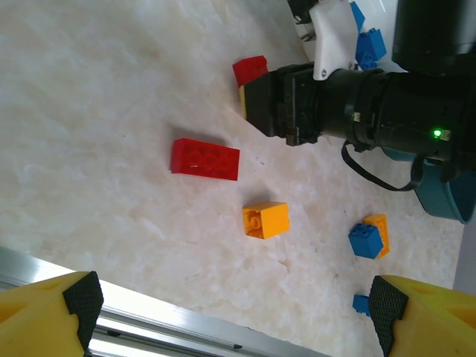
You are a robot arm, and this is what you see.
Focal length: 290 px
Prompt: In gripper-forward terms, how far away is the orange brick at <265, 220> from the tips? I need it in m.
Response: about 0.186 m

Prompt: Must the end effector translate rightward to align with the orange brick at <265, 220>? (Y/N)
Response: Y

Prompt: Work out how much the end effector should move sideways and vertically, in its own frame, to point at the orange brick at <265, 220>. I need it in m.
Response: right by 0.032 m, down by 0.098 m

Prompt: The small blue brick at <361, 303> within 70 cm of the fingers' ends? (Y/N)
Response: Y

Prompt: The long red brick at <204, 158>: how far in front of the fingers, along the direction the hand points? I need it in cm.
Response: about 18.3 cm

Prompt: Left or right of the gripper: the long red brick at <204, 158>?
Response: left

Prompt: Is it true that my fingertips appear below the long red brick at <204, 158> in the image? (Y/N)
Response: Y

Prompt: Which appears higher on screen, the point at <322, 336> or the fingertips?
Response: the fingertips

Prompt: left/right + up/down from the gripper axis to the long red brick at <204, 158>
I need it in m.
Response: left by 0.028 m, down by 0.028 m

